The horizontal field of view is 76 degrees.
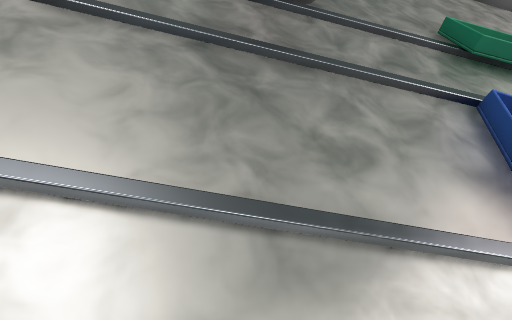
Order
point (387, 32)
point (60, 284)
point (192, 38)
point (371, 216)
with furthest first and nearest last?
point (387, 32)
point (192, 38)
point (371, 216)
point (60, 284)

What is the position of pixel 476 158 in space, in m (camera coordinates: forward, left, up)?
(0.359, -0.240, 0.002)

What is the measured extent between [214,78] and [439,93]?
295 millimetres

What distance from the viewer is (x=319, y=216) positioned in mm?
235

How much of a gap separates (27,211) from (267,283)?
0.151 metres

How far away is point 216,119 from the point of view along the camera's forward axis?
299 millimetres

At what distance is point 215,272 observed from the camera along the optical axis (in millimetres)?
201

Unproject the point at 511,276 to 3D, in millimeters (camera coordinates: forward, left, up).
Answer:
(257, -198, -90)

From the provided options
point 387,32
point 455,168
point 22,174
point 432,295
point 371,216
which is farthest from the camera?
point 387,32

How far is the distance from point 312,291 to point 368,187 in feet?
0.379

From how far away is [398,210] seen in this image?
0.276 m

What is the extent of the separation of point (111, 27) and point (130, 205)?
0.787 feet

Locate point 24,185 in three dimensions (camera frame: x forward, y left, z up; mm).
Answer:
(202, 141, -16)

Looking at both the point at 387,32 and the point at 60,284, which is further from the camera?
the point at 387,32

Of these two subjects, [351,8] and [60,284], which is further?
[351,8]

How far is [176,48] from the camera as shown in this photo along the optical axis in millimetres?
364

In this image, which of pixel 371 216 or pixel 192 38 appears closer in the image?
pixel 371 216

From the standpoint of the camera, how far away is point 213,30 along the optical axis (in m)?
0.388

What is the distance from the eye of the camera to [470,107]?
441mm

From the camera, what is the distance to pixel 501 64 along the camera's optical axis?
57.3 centimetres

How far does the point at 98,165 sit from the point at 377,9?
1.975 feet

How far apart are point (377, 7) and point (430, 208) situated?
0.497 meters

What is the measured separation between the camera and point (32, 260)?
18.1cm
